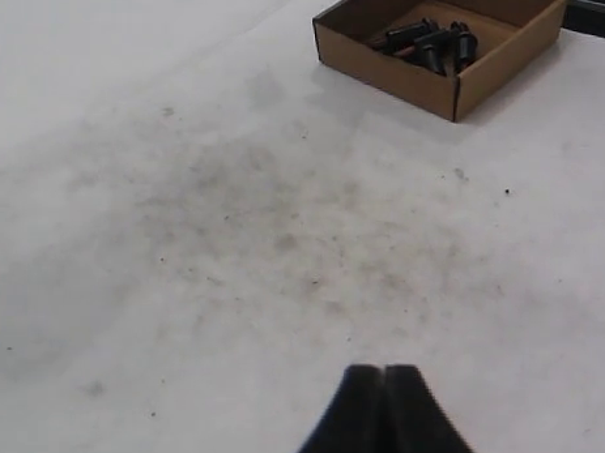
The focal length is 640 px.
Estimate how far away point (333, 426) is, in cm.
9.2
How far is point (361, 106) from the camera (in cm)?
51.6
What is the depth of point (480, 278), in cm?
39.1
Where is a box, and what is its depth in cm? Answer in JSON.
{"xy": [488, 77], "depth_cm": 49.8}
